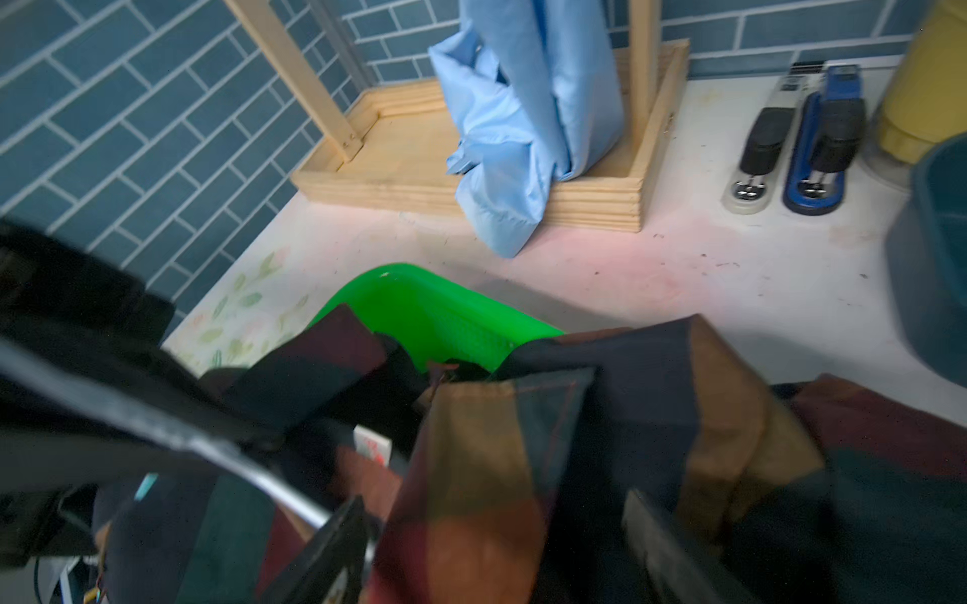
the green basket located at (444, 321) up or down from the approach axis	Down.
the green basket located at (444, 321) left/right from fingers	Left 3.7 centimetres.
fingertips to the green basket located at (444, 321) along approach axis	18.5 centimetres.
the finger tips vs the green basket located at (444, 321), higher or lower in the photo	Lower.
